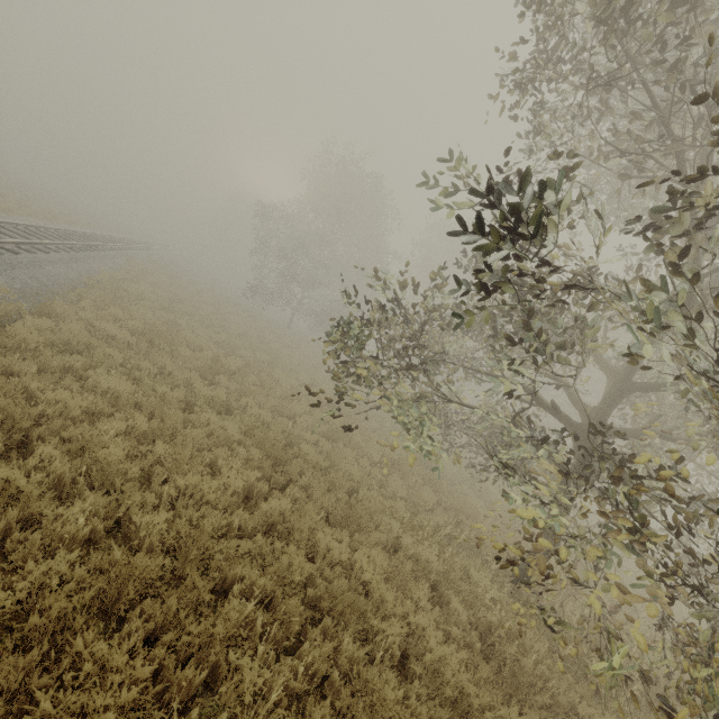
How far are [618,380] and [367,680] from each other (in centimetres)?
803

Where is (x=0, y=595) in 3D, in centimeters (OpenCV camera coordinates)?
(-303, 199, 303)

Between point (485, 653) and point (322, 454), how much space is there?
5.38 m

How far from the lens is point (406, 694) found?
14.3 feet

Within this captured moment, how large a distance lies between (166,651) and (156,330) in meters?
11.5

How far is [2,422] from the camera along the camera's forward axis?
5180mm

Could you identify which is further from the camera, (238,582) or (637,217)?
(238,582)

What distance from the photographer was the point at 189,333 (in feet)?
45.9

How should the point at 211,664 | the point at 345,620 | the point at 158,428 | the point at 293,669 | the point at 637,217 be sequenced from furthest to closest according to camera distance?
the point at 158,428, the point at 345,620, the point at 293,669, the point at 211,664, the point at 637,217

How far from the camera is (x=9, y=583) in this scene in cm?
338

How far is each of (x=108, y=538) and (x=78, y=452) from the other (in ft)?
4.49

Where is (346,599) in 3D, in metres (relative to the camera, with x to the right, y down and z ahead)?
(-0.16, 3.05, 4.57)

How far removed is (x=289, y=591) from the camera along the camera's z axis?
4809mm

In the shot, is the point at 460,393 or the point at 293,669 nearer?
the point at 293,669

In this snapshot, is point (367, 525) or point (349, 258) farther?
point (349, 258)

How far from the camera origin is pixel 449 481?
13.8m

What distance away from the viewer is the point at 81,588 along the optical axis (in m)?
3.76

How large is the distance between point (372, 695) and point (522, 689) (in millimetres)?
2673

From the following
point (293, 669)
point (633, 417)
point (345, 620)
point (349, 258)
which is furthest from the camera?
point (349, 258)

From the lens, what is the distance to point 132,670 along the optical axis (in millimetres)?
2869

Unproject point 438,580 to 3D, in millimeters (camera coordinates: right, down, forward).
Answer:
(1546, 4310, 7020)

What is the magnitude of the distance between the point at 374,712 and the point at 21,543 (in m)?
4.15
